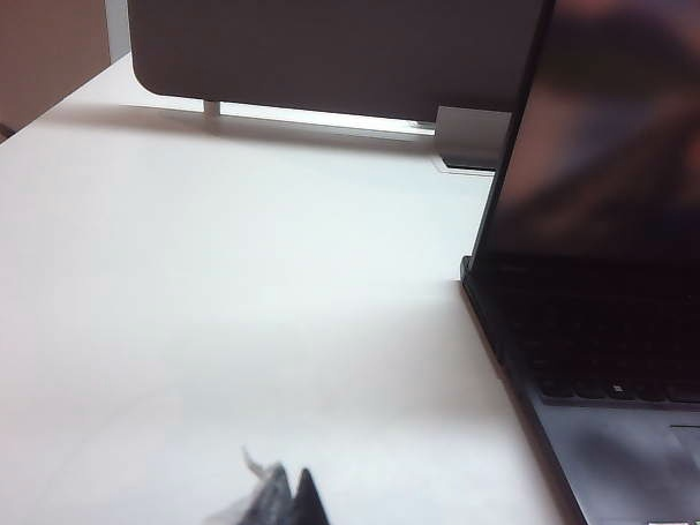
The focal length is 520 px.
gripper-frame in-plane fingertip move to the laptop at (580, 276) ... 19.3 cm to the right / 11.8 cm down.
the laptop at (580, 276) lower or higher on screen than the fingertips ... Higher.
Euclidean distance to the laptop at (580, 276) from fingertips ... 37.4 cm.
